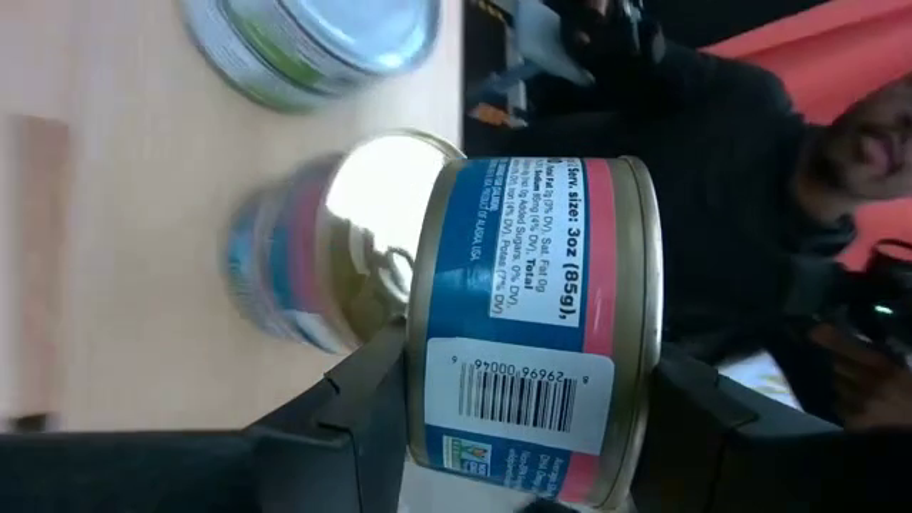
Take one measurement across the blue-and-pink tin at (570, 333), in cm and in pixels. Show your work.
True span: about 4.4 cm
Endpoints: (411, 326), (660, 337)
Apparent span = sqrt((660 - 411)^2 + (337 - 326)^2) = 249 px
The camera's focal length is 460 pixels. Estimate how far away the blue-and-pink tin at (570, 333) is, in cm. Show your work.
Depth = focal length * true span / apparent span = 460 * 4.4 / 249 = 8.1 cm
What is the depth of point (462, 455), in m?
0.09
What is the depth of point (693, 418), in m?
0.06
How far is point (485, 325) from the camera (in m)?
0.08
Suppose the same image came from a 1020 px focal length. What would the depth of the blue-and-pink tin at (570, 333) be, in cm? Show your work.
Depth = focal length * true span / apparent span = 1020 * 4.4 / 249 = 18.0 cm
